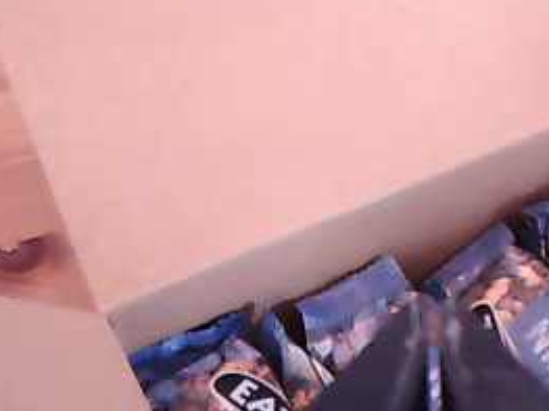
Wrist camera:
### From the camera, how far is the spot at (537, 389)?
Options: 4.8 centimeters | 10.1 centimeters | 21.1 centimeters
10.1 centimeters

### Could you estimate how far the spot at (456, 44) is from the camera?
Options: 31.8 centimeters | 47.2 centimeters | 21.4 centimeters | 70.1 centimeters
31.8 centimeters

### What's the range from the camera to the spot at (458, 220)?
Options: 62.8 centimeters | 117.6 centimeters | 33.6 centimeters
33.6 centimeters

